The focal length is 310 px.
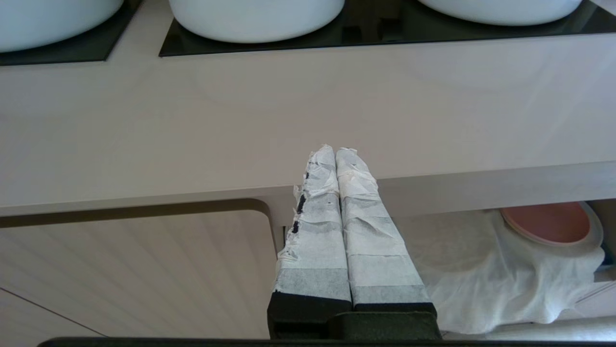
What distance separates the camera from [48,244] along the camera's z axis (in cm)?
37.0

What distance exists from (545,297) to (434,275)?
0.299 meters

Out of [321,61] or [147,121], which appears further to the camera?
[321,61]

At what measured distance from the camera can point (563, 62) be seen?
0.482m

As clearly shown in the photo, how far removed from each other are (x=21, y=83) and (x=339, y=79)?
46.3 cm

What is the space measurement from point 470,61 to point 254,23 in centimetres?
33.5

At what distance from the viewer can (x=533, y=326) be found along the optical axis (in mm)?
852

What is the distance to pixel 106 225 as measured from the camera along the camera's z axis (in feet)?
1.171

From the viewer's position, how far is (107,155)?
1.194 ft

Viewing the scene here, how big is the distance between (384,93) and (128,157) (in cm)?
33.3

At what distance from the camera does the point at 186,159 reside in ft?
1.172

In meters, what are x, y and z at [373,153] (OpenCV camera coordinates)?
(0.072, -0.026, 0.360)

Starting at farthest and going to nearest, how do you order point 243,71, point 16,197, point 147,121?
point 243,71 > point 147,121 > point 16,197

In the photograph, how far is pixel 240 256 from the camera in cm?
42.5

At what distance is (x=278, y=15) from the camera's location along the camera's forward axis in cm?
46.8

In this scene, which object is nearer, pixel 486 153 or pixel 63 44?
pixel 486 153

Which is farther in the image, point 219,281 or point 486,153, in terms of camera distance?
point 219,281

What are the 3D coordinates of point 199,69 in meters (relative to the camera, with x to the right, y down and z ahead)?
(-0.165, -0.160, 0.470)

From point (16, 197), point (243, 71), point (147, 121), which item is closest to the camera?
point (16, 197)

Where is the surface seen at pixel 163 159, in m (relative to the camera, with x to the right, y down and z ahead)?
(-0.167, -0.018, 0.358)

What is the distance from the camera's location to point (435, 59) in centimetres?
48.6

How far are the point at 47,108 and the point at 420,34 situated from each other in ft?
1.869

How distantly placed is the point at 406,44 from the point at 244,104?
0.289 m
